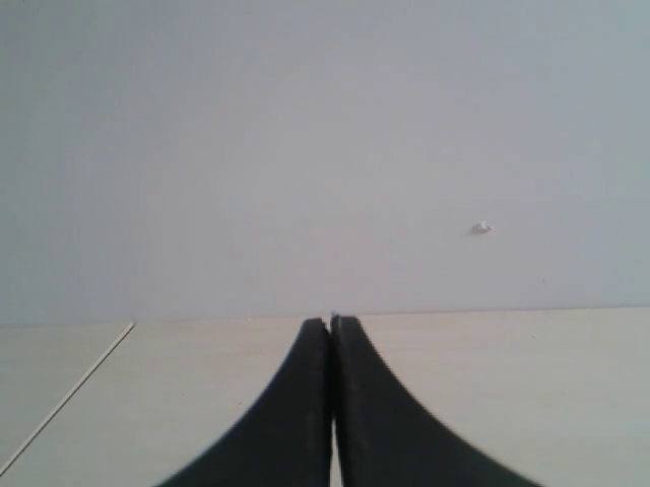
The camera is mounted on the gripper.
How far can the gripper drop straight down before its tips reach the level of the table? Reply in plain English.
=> I'd estimate 277 mm.
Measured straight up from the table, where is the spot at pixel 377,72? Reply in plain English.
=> It's 341 mm up.
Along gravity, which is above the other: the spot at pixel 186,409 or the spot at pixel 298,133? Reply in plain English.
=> It's the spot at pixel 298,133.
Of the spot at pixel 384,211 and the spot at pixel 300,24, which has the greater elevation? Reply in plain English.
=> It's the spot at pixel 300,24.
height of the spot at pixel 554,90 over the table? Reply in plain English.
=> It's 302 mm up.
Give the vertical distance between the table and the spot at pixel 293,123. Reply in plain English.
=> It's 287 mm up.
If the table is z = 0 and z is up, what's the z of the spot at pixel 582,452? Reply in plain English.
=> It's 0 mm up.
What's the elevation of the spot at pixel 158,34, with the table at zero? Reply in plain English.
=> It's 405 mm up.
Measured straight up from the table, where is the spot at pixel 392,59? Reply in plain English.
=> It's 354 mm up.
